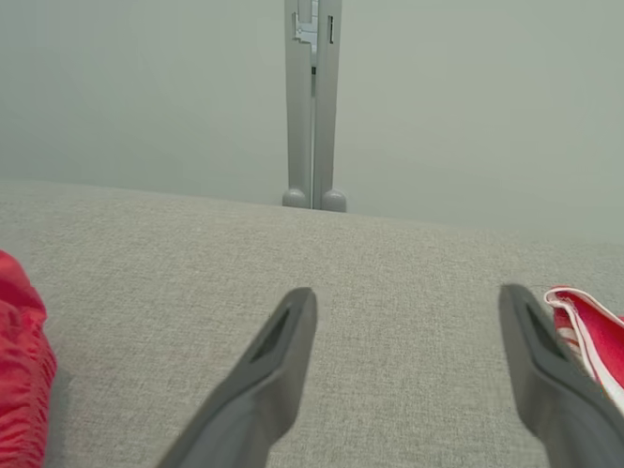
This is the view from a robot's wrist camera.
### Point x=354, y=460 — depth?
about 20.1 centimeters

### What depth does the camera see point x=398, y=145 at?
about 69.8 centimeters

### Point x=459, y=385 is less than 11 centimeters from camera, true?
no

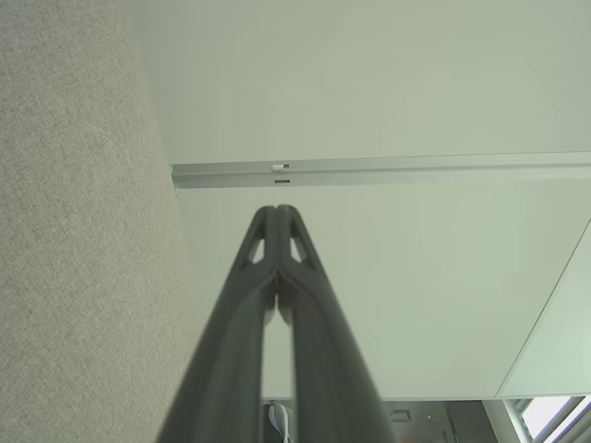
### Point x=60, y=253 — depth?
about 19.3 centimeters

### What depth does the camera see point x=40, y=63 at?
about 17.4 centimeters

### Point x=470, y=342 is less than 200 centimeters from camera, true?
yes

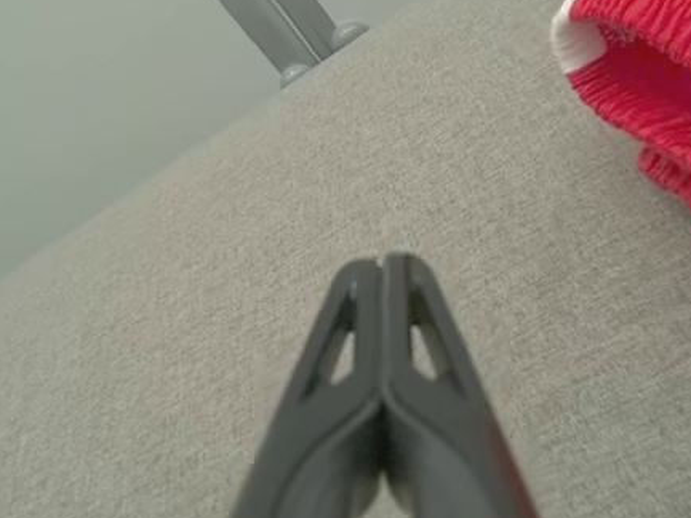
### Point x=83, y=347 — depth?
about 34.1 centimeters

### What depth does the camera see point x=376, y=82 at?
about 34.9 centimeters

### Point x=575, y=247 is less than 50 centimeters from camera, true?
yes

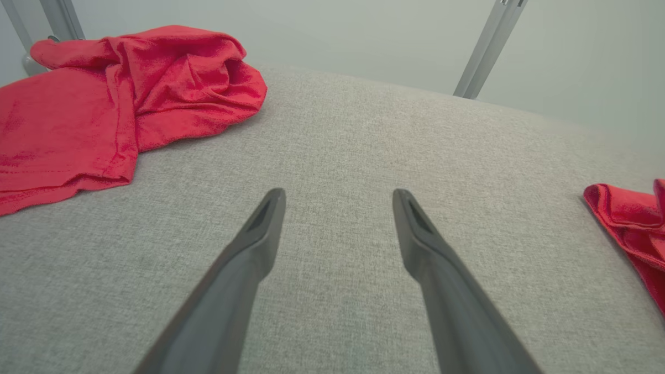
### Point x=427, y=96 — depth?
about 34.2 centimeters

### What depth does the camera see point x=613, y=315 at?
about 15.3 centimeters

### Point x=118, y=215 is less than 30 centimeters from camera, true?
yes

